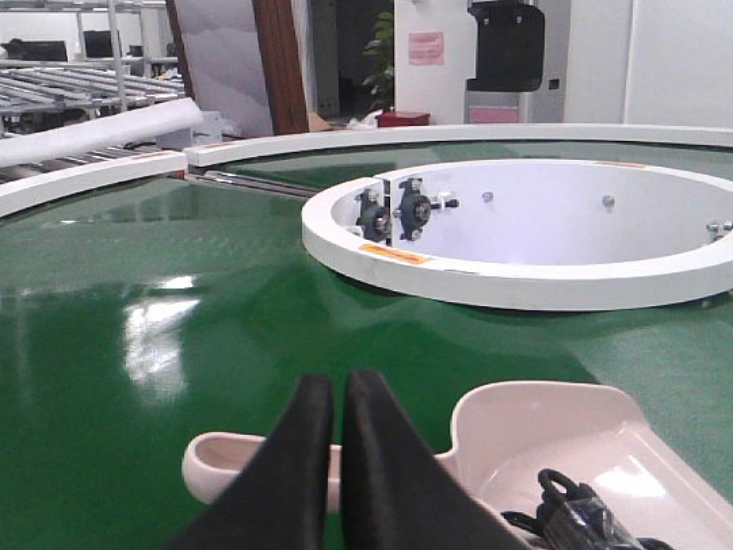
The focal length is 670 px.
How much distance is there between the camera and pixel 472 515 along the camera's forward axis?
0.076 meters

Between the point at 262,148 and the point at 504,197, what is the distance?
59.3 centimetres

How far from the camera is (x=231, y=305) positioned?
0.659 m

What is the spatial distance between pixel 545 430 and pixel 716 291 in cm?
31.8

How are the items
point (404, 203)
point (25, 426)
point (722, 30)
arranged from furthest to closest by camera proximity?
1. point (722, 30)
2. point (404, 203)
3. point (25, 426)

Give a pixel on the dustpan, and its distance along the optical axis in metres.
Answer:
(533, 443), 0.419 metres

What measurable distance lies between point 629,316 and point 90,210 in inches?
31.74

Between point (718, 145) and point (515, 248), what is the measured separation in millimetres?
626

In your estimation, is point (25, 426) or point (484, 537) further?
point (25, 426)

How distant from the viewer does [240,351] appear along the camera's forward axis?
56.5 centimetres

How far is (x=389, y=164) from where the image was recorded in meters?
1.395

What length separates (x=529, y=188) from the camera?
3.750 ft

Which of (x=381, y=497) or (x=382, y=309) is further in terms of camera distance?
(x=382, y=309)

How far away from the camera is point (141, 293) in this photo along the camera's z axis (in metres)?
0.690

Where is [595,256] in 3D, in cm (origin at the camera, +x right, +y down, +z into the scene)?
(36.9, -3.0, 109.8)

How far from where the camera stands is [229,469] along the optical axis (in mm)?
287

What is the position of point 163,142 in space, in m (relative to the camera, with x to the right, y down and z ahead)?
(-0.552, -0.359, 1.781)

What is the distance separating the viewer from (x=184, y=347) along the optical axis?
1.875ft
